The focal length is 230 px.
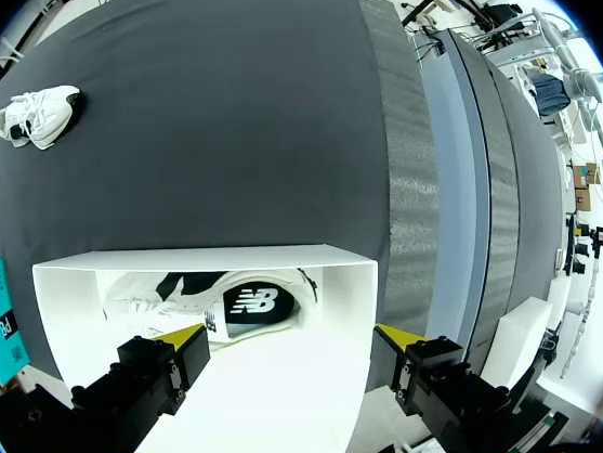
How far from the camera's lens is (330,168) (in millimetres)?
333

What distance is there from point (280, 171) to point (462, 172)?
0.526 m

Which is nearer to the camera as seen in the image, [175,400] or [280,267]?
[175,400]

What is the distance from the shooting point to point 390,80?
359 mm

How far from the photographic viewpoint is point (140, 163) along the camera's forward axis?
26.4cm

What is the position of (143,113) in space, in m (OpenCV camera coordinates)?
(-0.240, -0.181, 0.259)

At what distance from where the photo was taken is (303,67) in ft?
1.040

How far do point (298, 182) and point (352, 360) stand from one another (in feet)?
0.803

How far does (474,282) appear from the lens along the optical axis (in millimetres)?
502

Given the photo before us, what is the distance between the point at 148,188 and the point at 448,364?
0.358 metres

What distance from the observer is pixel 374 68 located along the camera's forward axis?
0.350 m

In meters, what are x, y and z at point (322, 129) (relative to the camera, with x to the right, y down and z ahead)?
(0.032, -0.148, 0.328)

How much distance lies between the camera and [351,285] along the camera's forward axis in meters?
0.241

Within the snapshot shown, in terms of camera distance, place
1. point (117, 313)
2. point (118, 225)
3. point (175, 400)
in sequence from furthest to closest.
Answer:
point (118, 225)
point (117, 313)
point (175, 400)

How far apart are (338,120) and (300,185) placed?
127 mm

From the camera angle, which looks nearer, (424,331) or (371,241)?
(371,241)

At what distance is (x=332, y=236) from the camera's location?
335 millimetres

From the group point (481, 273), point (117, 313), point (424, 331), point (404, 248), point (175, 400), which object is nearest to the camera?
point (175, 400)

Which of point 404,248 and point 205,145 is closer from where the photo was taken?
point 205,145

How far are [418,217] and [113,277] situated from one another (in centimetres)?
52.0

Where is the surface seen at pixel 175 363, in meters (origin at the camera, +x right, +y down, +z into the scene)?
(-0.047, 0.051, 0.065)

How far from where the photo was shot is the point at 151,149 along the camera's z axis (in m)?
0.267

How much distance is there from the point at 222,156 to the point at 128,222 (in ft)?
0.557
